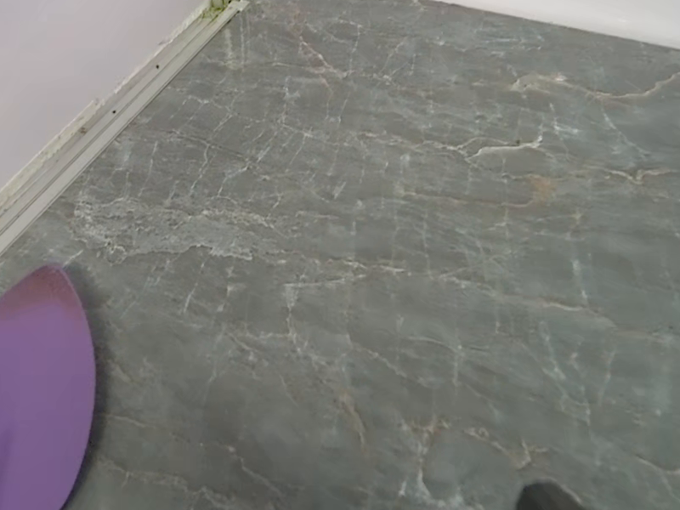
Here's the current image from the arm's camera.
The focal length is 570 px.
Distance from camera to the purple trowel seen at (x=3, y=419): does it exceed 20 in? No.
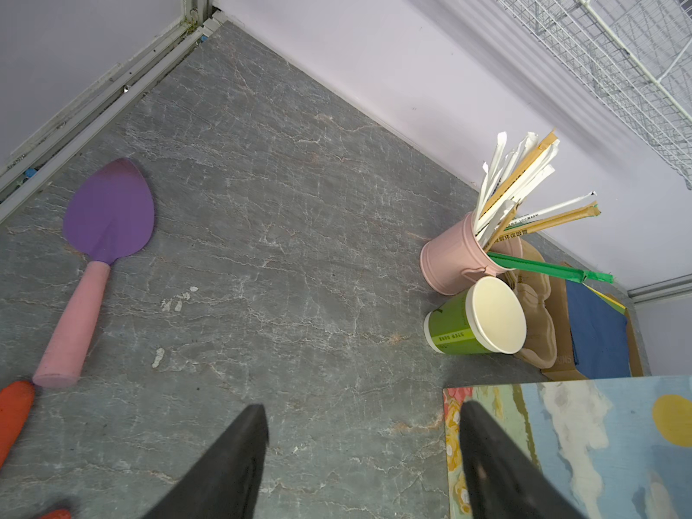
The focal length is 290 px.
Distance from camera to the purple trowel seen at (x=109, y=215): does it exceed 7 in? Yes.
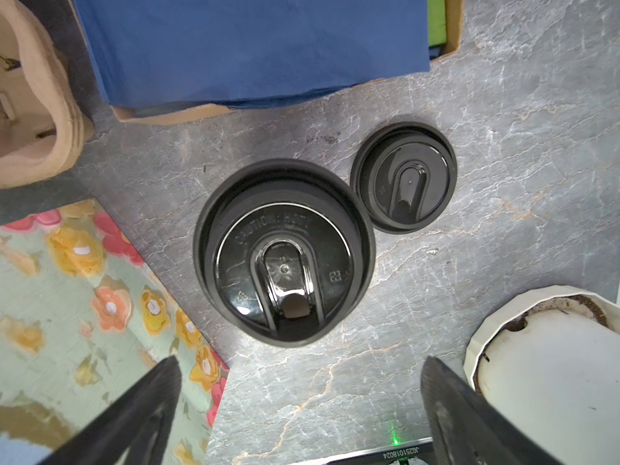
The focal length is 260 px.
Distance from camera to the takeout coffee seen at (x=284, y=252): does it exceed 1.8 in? Yes.
